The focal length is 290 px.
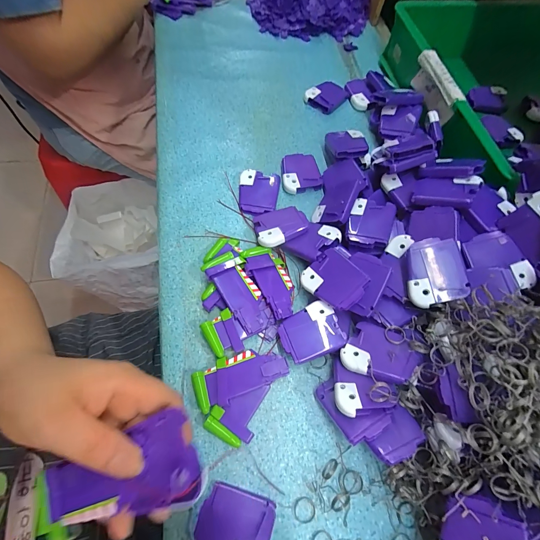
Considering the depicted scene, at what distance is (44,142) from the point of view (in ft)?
2.38

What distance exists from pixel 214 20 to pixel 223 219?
42.6 centimetres

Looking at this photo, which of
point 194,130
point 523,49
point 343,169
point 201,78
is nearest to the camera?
point 343,169

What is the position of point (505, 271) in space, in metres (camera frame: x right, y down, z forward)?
(0.216, 0.002, 0.266)

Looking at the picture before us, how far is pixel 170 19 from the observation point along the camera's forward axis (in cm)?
54.1

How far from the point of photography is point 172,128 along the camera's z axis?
0.42 m

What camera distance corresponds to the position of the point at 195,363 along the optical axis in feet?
0.96

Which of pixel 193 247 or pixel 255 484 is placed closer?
pixel 255 484

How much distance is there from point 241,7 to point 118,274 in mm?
598

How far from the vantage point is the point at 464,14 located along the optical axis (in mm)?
472

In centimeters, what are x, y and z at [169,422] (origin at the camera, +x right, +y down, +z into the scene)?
(-6.4, 9.8, 18.3)

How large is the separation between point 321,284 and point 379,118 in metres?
0.28

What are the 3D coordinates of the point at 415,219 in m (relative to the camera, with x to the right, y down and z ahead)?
(0.157, -0.054, 0.315)

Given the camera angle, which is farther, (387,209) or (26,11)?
(26,11)

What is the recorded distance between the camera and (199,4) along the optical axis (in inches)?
21.62

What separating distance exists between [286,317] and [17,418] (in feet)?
0.70

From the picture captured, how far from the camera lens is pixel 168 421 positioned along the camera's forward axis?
0.18 m

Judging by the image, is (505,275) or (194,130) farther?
(194,130)

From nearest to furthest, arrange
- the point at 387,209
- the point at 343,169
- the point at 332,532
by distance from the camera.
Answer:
the point at 332,532 → the point at 387,209 → the point at 343,169

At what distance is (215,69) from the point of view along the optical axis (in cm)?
48.8

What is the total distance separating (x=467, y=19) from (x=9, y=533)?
2.711 feet

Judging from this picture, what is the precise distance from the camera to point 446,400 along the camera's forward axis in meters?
0.23

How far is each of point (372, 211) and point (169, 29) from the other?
1.664 ft
